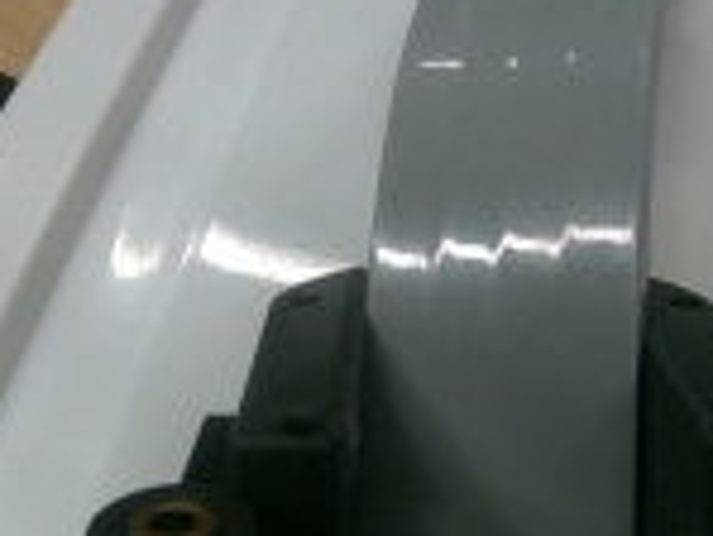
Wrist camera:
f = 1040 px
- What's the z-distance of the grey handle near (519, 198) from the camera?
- 101 mm.
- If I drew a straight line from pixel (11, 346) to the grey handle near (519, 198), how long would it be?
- 103 mm.
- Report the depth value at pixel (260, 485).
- 74 mm.
